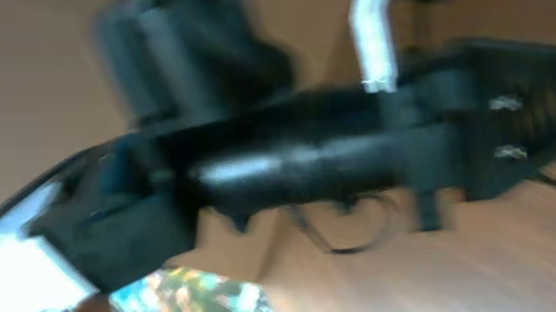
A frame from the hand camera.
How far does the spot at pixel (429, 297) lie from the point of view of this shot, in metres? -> Approximately 0.436 metres.
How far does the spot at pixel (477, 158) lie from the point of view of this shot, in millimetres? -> Approximately 188 millimetres.
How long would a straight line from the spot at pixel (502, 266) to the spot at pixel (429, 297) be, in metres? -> Approximately 0.091 metres.
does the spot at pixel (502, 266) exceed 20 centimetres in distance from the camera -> Yes.
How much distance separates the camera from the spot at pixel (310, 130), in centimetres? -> Approximately 20.7 centimetres.
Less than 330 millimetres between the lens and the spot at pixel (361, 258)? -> No.
